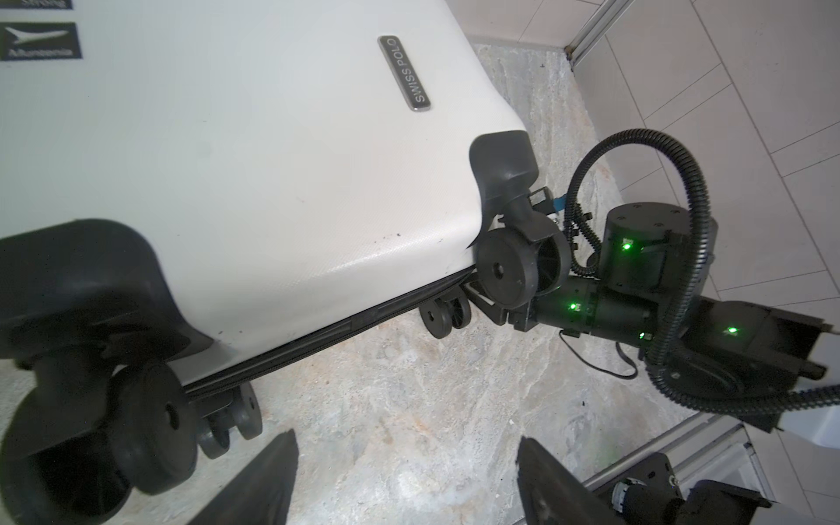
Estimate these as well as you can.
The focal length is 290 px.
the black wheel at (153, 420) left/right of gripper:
left
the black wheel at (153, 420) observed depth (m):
0.12
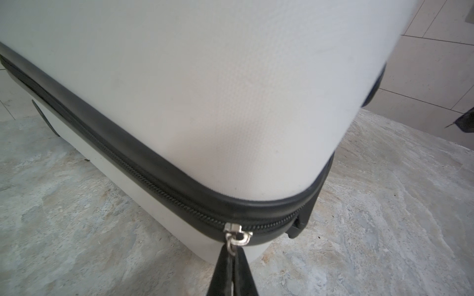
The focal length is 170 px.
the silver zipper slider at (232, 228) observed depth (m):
0.08
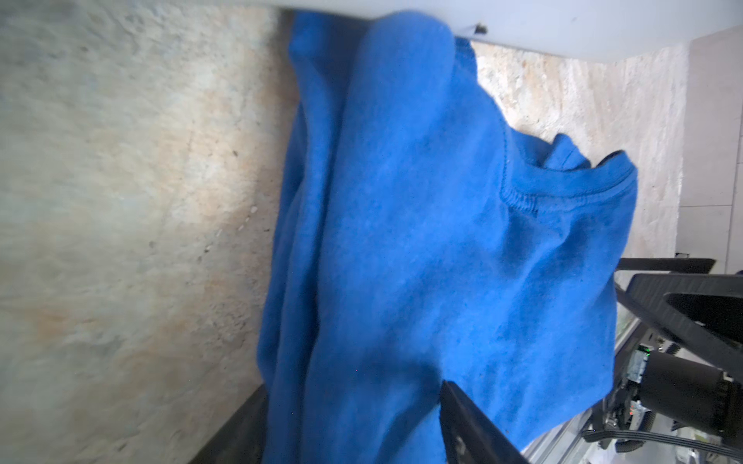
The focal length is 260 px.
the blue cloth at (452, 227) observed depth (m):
0.09
